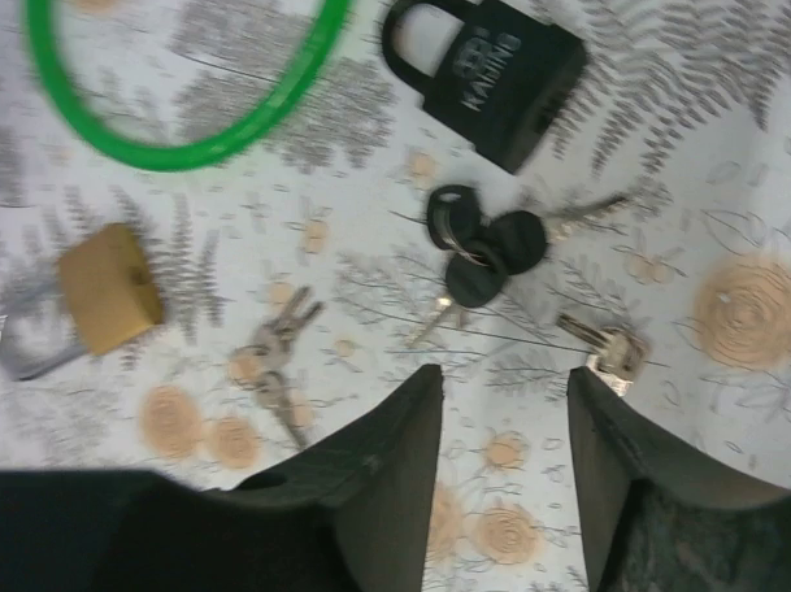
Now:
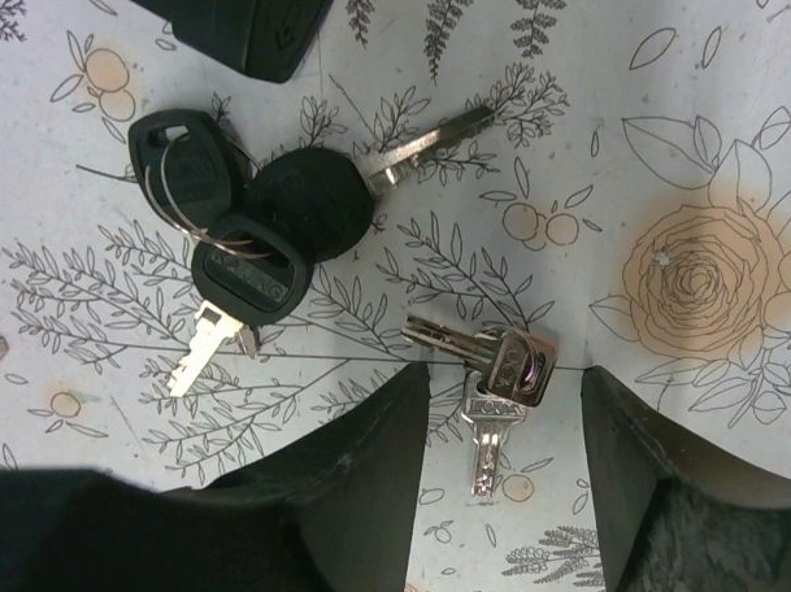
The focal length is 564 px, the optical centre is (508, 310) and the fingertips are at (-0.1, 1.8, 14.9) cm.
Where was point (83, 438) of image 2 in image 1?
[347, 371]
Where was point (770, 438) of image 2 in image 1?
out of view
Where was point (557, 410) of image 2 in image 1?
[646, 392]
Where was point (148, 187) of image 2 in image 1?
[430, 224]
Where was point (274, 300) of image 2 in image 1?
[486, 295]
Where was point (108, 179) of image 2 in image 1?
[405, 219]
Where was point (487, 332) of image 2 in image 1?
[608, 332]
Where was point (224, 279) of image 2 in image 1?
[461, 278]
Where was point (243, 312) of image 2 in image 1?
[465, 300]
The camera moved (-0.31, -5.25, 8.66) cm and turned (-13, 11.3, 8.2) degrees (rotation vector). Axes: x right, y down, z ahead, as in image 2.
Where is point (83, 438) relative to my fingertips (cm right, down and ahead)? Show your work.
Same point in image 1: (347, 371)
Lens distortion: small
Without the rotation = (347, 371) rotated by (13, -11.3, -8.2) degrees = (221, 275)
Shift in y = 275 − 438 = -163 px
Pixels from centre = 275 − 310 = -35 px
Depth = (focal length × move down − pixels from centre × move ahead) / shift = (564 × (-5.25) − (-35) × 8.66) / (-163) = (-2961 − (-303.1)) / (-163) = -2657.9 / (-163) = 16.3 cm
Right of the camera ≈ -12.5 cm
Down from the camera ≈ 3.8 cm
From the fingertips = (right, down, depth) − fingertips = (-12.5, 3.8, 16.3) − (-0.1, 1.8, 14.9) = (-12.4, 2.0, 1.4) cm
Is that point where the fingertips would close? no
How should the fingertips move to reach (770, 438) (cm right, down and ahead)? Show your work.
Same point in image 1: out of view, so can't triangulate
Estimated depth ≈ 15.6 cm
Right of the camera = (x − centre x) × depth / focal length = (770 − 508) × 15.6 / 564 = 7.2 cm
Down from the camera = (y − centre y) × depth / focal length = (438 − 310) × 15.6 / 564 = 3.5 cm
From the fingertips = (right, down, depth) − fingertips = (7.2, 3.5, 15.6) − (-0.1, 1.8, 14.9) = (7.3, 1.7, 0.7) cm
Is that point where the fingertips would close? no
